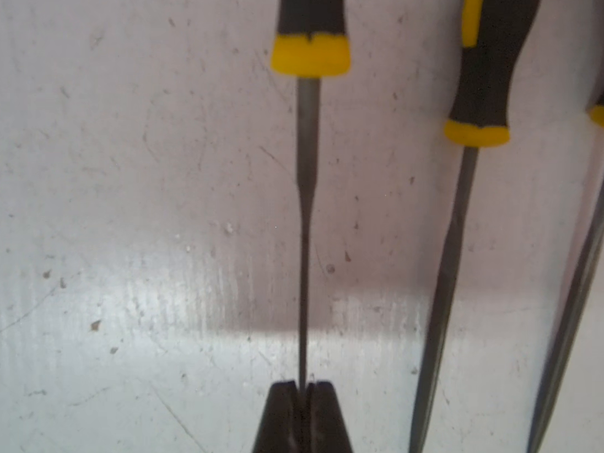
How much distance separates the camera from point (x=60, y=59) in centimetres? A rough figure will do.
10 cm
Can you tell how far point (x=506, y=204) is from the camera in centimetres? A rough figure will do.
11 cm
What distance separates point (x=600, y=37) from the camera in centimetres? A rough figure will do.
10 cm
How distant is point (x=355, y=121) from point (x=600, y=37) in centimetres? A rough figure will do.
7 cm
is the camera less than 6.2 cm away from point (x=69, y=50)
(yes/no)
no
